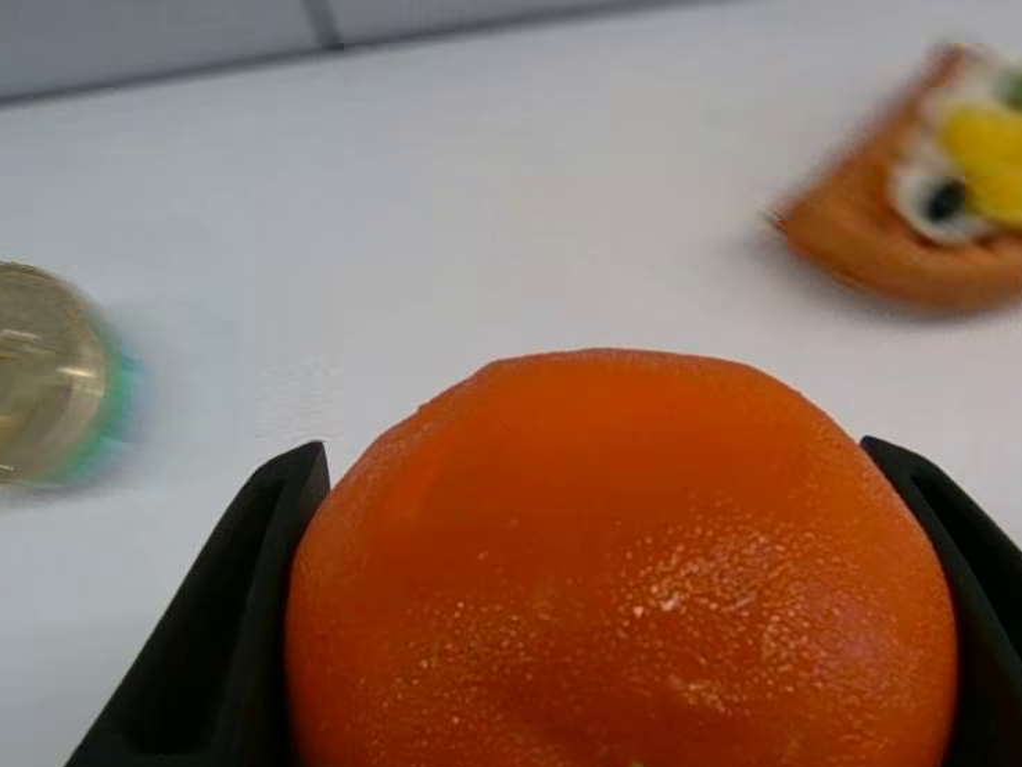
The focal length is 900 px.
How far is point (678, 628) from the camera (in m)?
0.07
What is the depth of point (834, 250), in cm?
27.7
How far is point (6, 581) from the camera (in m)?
0.28
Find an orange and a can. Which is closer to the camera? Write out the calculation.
Orange: at (616, 599), depth ≈ 7.0 cm
Can: at (6, 371), depth ≈ 25.8 cm
Comparison: 7.0 < 25.8
Closer: orange
